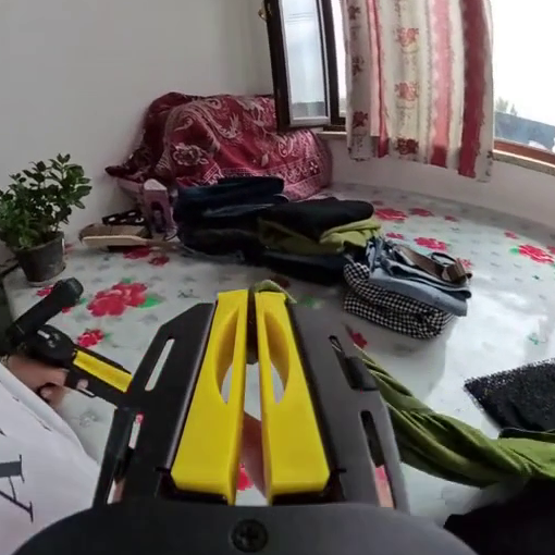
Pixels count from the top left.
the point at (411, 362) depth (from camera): 628 mm
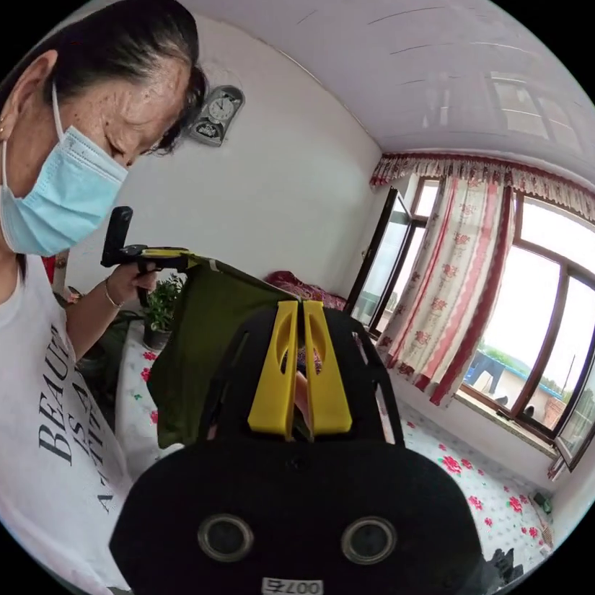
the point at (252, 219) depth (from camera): 1558 mm
